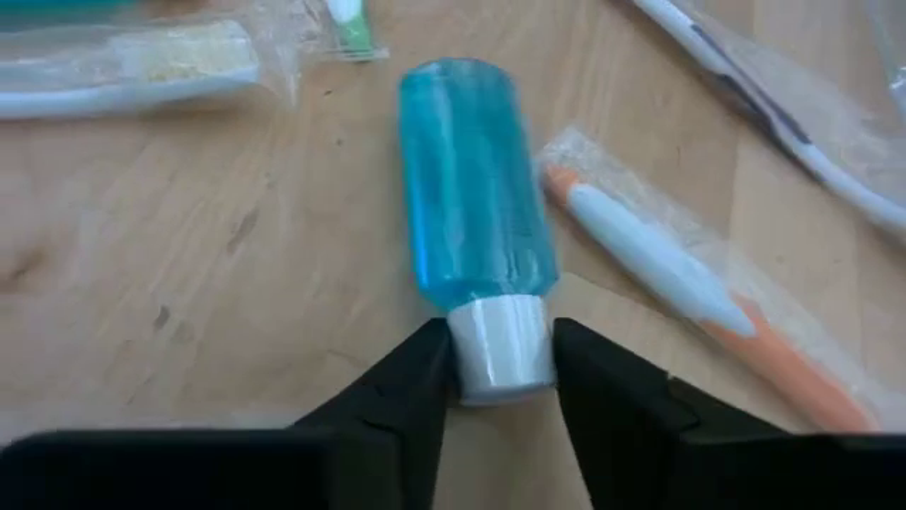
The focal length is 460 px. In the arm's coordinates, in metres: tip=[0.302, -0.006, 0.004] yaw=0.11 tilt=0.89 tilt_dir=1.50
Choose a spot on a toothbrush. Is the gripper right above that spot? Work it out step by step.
Toothbrush: at (649, 254)
Going straight down, the gripper lands at: (499, 335)
Gap right in the picture ~ 0.046 m
Gap up in the picture ~ 0.028 m
Picture right, in the arm's axes = (cos(yaw), sin(yaw)) = (cos(0.11), sin(0.11)) = (0.994, 0.110)
Picture up, in the arm's axes = (-sin(yaw), cos(yaw)) = (-0.110, 0.994)
Move = gap right * picture right + gap up * picture up = 0.046 * (0.994, 0.110) + 0.028 * (-0.110, 0.994) = (0.043, 0.033) m
Target = tip + move = (0.302, -0.006) + (0.043, 0.033) = (0.345, 0.027) m
Distance to move = sqrt(0.043**2 + 0.033**2) = 0.054 m
Lined up (within 0.02 m)? 0.054 >= 0.02, so no
